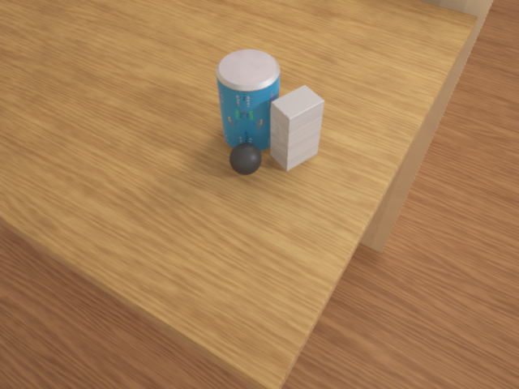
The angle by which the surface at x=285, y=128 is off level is 90 deg.
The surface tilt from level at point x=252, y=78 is 0 deg.
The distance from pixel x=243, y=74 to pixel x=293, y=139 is 0.093 meters.
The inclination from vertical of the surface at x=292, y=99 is 90 deg.
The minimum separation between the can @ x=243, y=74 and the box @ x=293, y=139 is 0.009 meters.
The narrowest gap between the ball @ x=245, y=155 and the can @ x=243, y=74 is 0.005 meters.
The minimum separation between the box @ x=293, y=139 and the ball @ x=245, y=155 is 0.019 meters.
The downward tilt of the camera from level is 54 deg.
